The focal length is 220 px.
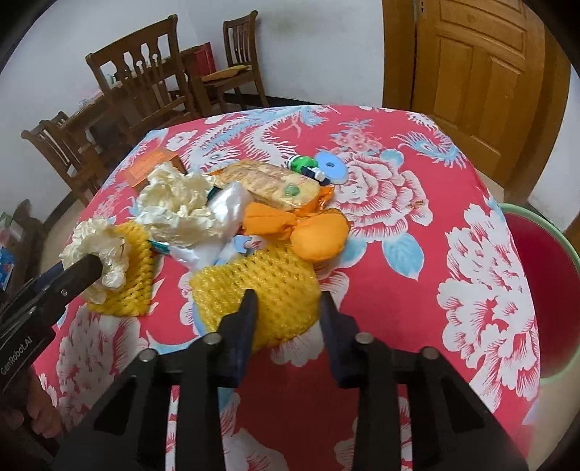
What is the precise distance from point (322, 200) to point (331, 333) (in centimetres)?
11.2

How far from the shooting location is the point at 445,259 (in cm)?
13.6

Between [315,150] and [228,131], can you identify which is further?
[228,131]

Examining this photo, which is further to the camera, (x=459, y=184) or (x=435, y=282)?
(x=459, y=184)

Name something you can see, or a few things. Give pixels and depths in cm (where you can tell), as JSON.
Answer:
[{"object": "blue disc", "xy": [330, 167], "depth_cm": 21.0}, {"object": "biscuit packet", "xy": [275, 183], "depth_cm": 17.0}, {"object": "red bin", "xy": [544, 261]}]

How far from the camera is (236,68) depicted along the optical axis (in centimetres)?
127.9

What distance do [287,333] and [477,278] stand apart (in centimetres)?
14.5

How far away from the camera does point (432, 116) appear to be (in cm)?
102.4

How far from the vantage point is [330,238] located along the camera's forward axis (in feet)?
0.39

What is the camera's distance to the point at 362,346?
0.233ft

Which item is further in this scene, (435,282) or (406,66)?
(406,66)

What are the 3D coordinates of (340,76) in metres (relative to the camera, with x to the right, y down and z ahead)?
(0.325, -1.011, 1.074)

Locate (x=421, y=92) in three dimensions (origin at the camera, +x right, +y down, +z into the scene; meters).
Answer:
(0.822, -0.912, 0.970)

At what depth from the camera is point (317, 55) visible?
3.433ft

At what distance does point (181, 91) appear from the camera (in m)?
0.80

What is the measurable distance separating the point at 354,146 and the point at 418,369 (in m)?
0.23

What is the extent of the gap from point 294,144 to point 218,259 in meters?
0.17

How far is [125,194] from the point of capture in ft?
0.82
